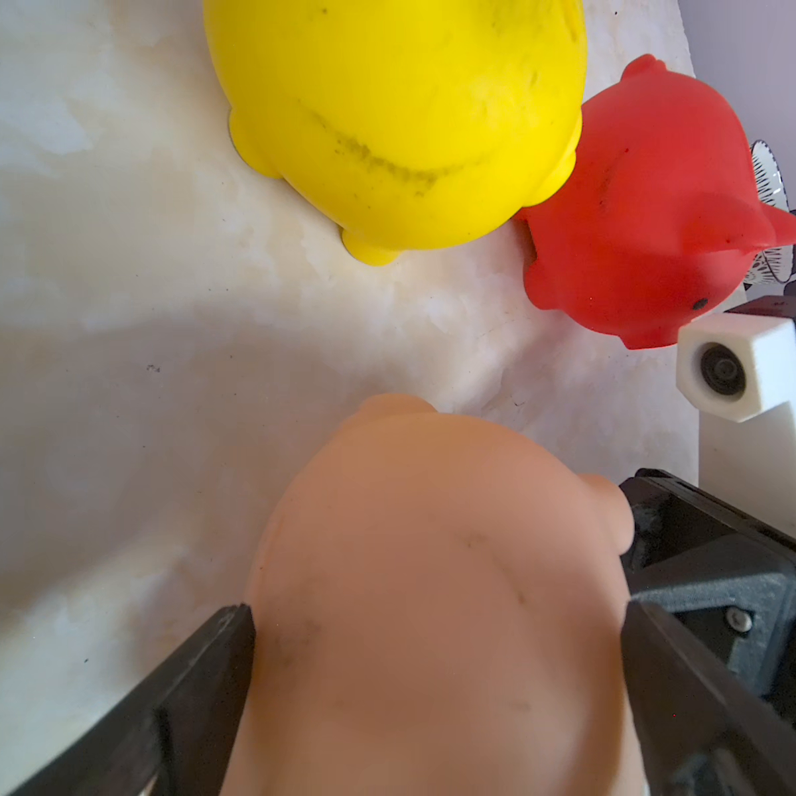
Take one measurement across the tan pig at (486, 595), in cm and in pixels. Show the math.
Physical span ~ 8.4 cm
Endpoints: (247, 595), (628, 595)
Apparent span = 628 - 247 = 381 px
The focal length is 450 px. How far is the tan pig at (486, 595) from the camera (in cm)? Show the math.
Distance from the camera = focal length * physical span / apparent span = 450 * 8.4 / 381 = 9.9 cm
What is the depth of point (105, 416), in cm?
12.6
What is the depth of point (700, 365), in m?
0.172
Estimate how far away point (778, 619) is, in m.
0.150
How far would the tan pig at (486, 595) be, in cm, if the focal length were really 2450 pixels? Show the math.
Distance from the camera = focal length * physical span / apparent span = 2450 * 8.4 / 381 = 54.0 cm
